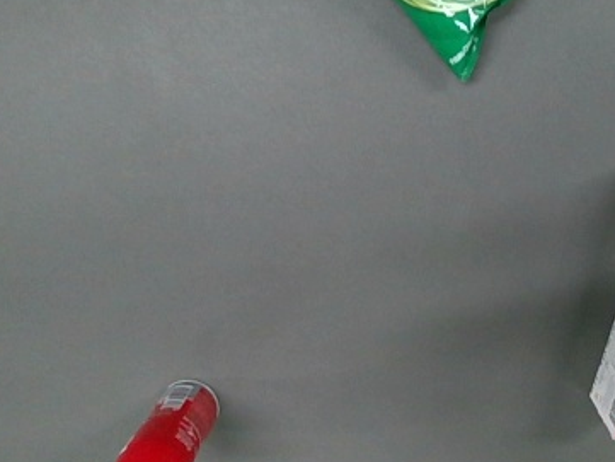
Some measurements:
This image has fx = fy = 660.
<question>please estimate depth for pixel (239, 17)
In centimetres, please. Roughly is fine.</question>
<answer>53</answer>
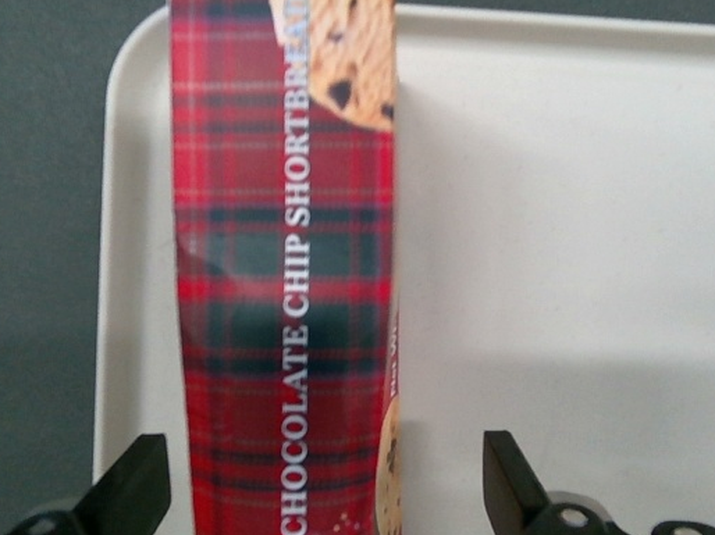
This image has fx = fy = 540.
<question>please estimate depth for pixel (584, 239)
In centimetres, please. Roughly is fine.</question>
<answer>18</answer>
